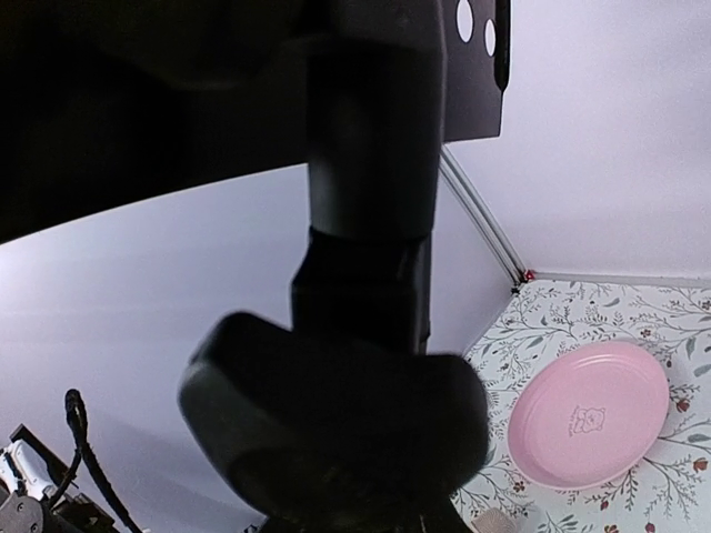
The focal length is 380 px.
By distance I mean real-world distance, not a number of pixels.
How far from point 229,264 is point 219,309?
0.073 m

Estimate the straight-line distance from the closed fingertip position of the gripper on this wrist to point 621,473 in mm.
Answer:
351

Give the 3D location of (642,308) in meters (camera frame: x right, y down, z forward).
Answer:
(0.390, 0.060, 0.413)

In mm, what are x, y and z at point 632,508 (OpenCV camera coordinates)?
(255, 226, 233)

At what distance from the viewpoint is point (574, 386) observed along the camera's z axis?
400 millimetres

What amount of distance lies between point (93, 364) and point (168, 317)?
0.161 meters

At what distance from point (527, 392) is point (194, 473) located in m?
0.556

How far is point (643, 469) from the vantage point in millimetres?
255

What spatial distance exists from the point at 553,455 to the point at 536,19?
1.657 feet

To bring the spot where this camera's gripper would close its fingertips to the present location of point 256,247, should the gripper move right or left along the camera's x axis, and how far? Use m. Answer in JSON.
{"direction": "left", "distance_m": 0.163}

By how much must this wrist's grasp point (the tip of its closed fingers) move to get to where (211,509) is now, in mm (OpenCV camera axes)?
(-269, 399, 468)

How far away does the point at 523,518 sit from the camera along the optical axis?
31.0 centimetres

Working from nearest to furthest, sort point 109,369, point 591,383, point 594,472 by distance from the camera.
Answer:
point 594,472, point 591,383, point 109,369

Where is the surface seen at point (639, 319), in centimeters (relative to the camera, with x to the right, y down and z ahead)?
(37.9, 7.4, 40.6)

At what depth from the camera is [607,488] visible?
0.271 meters

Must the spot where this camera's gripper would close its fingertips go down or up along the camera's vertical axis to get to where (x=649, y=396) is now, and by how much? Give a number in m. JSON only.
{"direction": "down", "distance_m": 0.089}

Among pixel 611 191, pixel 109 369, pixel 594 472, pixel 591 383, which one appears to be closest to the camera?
pixel 594 472

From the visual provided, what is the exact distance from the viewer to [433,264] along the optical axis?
2.291ft

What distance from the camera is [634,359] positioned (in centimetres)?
34.6

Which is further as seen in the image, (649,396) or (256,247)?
(256,247)

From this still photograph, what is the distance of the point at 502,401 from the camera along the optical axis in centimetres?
48.2

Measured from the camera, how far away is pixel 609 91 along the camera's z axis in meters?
0.340

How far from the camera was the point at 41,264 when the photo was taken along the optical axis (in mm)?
471

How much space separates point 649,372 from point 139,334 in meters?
0.701

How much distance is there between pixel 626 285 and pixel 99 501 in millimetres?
955

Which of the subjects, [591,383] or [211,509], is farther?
[211,509]

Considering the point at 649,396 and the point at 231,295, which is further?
the point at 231,295
